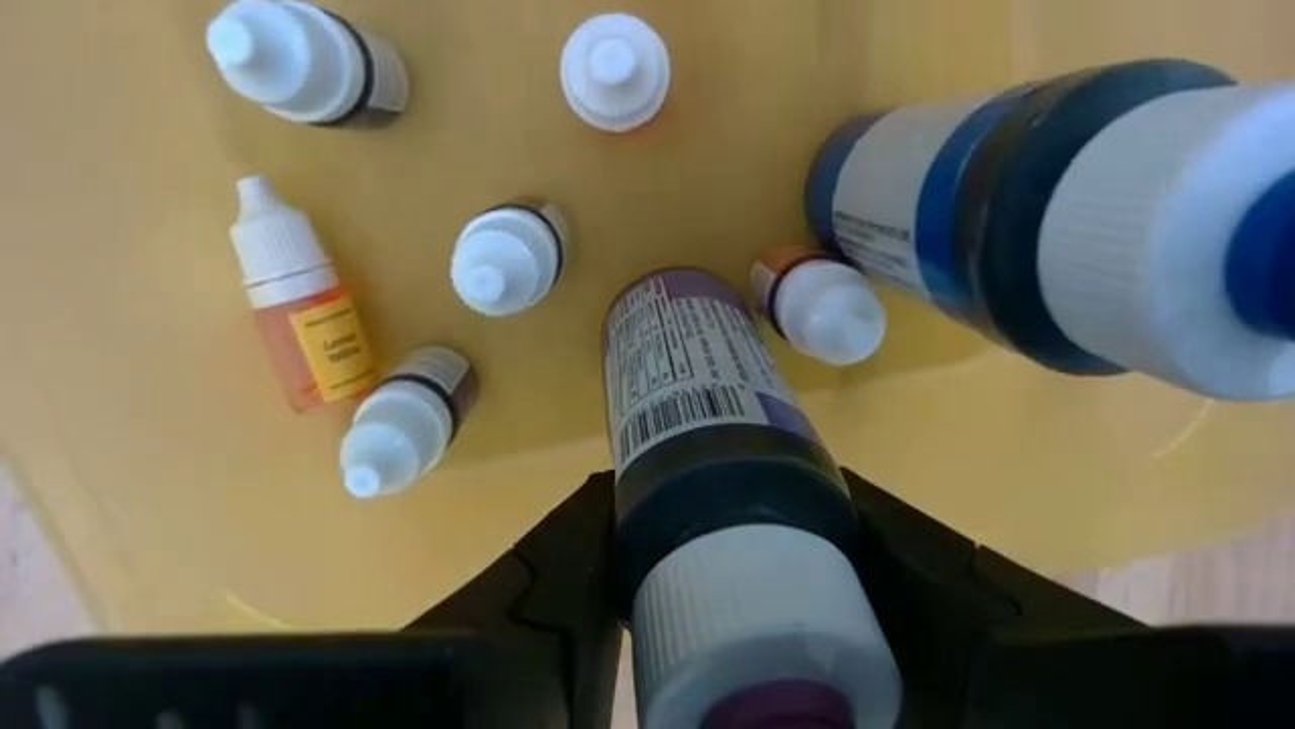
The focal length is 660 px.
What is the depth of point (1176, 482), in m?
0.18
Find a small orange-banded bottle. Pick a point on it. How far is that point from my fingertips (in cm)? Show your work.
Where the fingertips would meet: pixel (713, 485), depth ≈ 11.0 cm
Small orange-banded bottle: pixel (308, 320), depth ≈ 13.8 cm
Ahead = object depth - fingertip depth = 13.8 - 11.0 = 2.8 cm
Right of the fingertips ≈ -8.3 cm
Down from the fingertips ≈ -3.0 cm
Total distance = sqrt(ahead^2 + right^2 + down^2) = sqrt(2.8^2 + (-8.3)^2 + (-3.0)^2) = 9.3 cm
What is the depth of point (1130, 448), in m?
0.17
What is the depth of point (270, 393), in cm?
15.8
